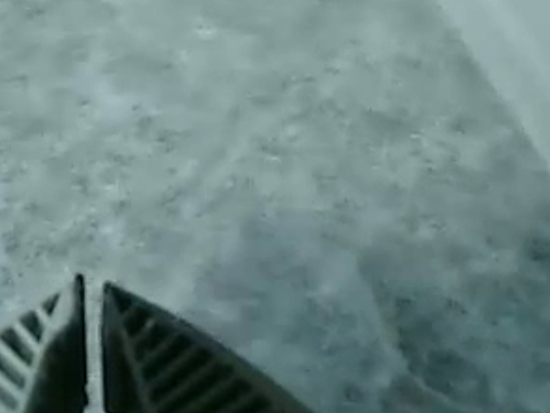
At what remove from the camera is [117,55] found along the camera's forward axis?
0.179 m

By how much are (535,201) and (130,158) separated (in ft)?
0.251

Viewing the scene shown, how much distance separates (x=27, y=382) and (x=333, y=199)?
0.076m

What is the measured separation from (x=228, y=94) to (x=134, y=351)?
0.074 m

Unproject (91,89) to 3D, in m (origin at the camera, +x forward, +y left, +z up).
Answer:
(0.177, 0.039, 0.025)

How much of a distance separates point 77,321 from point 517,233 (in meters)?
0.079

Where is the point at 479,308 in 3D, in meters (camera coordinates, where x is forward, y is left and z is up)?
(0.152, -0.035, -0.017)

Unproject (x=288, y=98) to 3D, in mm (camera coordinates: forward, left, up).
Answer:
(169, -3, 21)

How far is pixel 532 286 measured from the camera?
5.99 inches

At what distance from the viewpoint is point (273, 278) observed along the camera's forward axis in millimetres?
160

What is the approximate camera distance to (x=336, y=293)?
0.515 feet

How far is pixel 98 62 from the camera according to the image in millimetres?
179

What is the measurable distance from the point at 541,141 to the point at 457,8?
1.20 inches

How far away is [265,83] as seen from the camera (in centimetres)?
17.1

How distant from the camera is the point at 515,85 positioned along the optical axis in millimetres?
162

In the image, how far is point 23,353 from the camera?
0.362ft

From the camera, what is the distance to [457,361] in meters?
0.151
